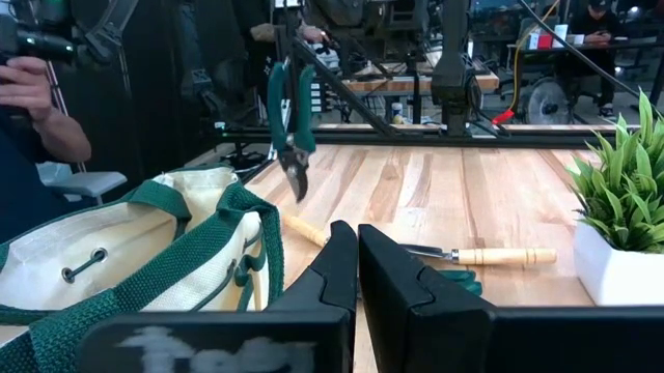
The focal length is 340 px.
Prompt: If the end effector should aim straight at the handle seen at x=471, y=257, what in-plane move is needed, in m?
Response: Right by 0.139 m and down by 0.141 m

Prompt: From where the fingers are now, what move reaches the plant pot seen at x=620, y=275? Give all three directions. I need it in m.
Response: Right by 0.220 m, down by 0.104 m and forward by 0.127 m

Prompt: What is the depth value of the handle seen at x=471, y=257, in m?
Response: Roughly 0.355 m

